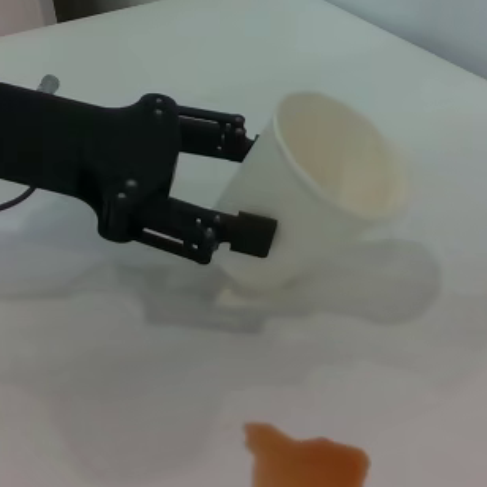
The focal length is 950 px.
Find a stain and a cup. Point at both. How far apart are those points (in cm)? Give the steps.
Stain: pixel (288, 464), depth ≈ 38.2 cm
Cup: pixel (340, 158), depth ≈ 46.7 cm
Offset in the image plane ≈ 12.1 cm
Depth offset = 46.7 − 38.2 = 8.5 cm
Distance = √(offset in the image plane² + depth offset²) = √(12.1² + 8.5²) = 14.8 cm
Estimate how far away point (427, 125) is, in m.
0.644
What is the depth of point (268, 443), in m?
0.393
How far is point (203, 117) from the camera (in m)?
0.480
